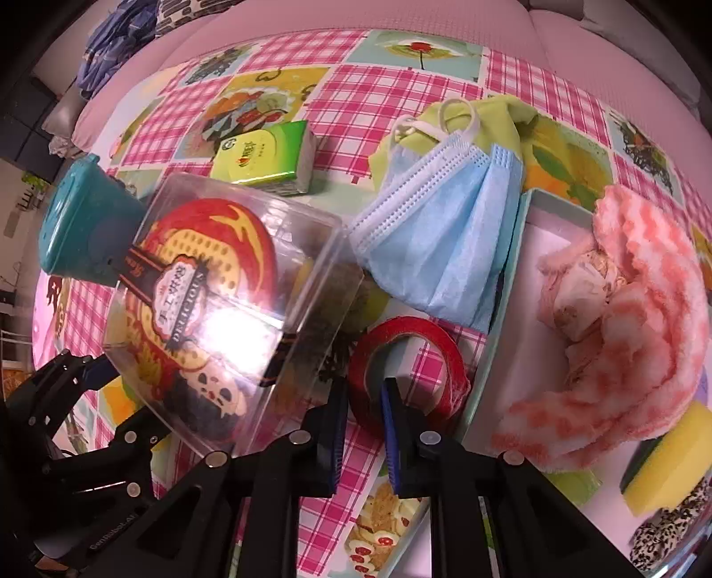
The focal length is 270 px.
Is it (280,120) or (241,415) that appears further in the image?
(280,120)

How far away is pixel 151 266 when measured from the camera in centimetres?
8.7

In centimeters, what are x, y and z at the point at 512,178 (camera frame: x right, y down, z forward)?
(7.0, -6.3, 10.1)

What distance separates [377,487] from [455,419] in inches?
2.27

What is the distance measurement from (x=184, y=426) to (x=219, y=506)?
0.147 ft

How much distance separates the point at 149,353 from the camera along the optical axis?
0.085 meters

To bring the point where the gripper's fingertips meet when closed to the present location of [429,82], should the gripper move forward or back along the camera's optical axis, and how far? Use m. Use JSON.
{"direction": "forward", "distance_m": 0.020}

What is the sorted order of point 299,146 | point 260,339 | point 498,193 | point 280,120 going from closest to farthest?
1. point 260,339
2. point 498,193
3. point 299,146
4. point 280,120

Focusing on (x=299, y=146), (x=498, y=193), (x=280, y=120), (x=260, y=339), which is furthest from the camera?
(x=280, y=120)

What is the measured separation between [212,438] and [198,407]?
0.012 meters

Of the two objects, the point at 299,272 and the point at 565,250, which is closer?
the point at 299,272

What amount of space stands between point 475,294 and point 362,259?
51 millimetres

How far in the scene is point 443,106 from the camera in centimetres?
11.0

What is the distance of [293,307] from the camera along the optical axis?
79 millimetres

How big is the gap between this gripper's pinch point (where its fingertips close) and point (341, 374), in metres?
0.014

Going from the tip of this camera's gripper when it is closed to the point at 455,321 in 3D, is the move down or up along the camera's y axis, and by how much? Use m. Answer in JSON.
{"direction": "up", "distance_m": 0.033}

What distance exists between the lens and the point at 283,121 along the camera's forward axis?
0.161m

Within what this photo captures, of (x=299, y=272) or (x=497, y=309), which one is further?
(x=497, y=309)

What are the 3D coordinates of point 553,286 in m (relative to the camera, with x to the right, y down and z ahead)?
(0.094, -0.013, 0.109)

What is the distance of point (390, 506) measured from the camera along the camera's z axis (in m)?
0.121

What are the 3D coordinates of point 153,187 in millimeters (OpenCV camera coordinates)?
(-189, -115, 176)

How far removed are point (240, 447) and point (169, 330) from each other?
4.9cm

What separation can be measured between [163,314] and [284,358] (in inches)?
2.05

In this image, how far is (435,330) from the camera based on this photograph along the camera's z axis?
0.117 meters

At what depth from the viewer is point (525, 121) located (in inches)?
4.86

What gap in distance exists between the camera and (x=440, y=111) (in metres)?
0.113

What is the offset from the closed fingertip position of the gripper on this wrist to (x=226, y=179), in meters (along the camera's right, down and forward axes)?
(-0.080, -0.115, 0.004)
